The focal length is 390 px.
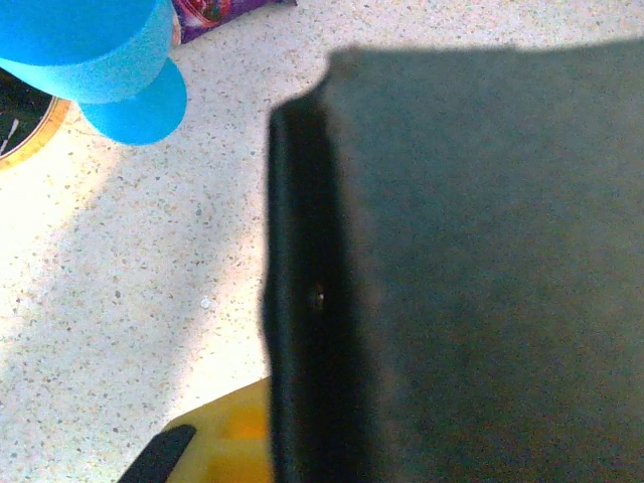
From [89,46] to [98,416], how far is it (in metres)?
0.27

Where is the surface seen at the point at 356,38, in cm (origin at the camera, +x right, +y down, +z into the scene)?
(2.9, -17.0, 32.7)

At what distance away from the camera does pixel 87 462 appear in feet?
0.96

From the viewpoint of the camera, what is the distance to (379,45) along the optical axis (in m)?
0.33

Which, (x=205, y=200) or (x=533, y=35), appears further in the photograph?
(x=533, y=35)

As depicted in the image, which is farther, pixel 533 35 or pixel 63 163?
pixel 533 35

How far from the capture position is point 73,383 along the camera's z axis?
0.945 ft

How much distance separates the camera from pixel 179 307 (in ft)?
1.00

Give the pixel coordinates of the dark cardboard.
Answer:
(483, 272)

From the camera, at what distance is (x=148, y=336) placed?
30.0cm

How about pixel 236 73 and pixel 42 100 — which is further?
pixel 236 73

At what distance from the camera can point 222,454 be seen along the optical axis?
5.9 centimetres

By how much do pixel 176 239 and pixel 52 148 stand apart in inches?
4.14

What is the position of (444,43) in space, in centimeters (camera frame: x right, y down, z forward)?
(11.0, -17.7, 34.8)

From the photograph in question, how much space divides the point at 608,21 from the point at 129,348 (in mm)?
543

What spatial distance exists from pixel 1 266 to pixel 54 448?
13.9 centimetres

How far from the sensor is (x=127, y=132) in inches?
11.19

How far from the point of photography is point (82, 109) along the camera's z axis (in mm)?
275
